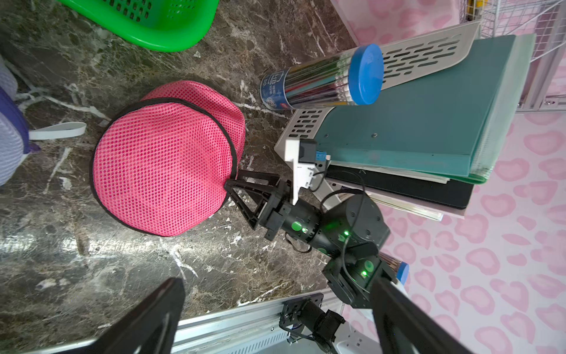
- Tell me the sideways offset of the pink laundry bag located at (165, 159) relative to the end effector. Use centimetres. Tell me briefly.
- About 13.9 cm left, I think.
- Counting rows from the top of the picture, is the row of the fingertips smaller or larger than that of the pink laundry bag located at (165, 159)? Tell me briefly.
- The row number is larger for the fingertips.
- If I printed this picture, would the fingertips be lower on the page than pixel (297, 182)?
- Yes.
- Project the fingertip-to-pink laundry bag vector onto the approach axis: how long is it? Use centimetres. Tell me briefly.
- Around 16.9 cm forward.
